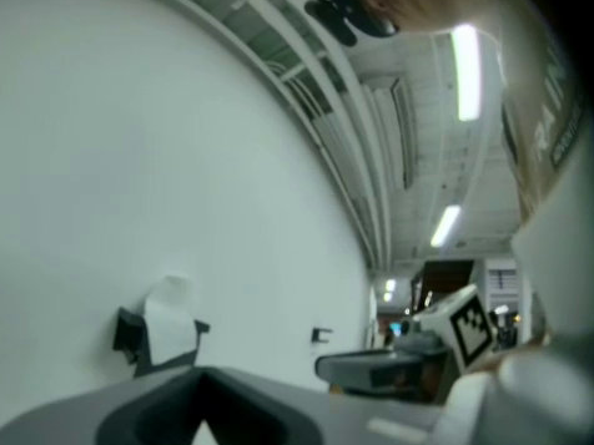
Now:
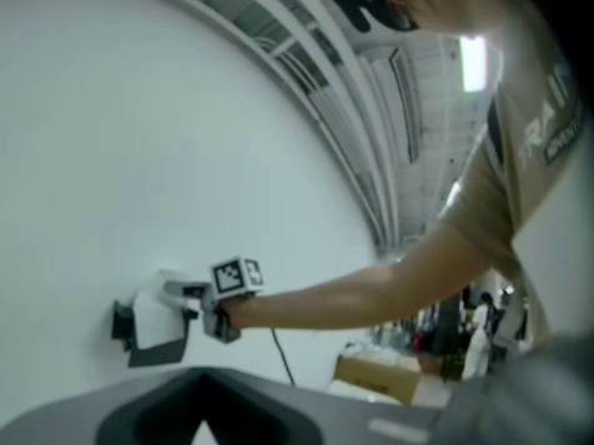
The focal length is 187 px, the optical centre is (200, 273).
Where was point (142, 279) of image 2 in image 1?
[148, 287]
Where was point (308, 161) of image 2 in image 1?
[309, 184]
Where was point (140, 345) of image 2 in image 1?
[153, 357]
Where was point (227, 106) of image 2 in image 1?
[240, 124]
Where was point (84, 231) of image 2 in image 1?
[94, 229]
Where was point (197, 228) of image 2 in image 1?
[208, 239]
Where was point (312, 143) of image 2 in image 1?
[313, 167]
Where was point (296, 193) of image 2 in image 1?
[298, 214]
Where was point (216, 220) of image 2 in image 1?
[226, 232]
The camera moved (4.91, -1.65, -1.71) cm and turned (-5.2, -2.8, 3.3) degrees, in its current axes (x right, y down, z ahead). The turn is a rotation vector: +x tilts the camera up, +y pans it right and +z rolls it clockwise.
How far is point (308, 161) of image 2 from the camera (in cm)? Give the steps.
Match in image 1: (309, 184)
Lens distortion: too large to triangulate
Depth ≈ 102.2 cm
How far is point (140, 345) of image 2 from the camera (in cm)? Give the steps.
Match in image 1: (153, 357)
Lens distortion: too large to triangulate
Depth ≈ 33.1 cm
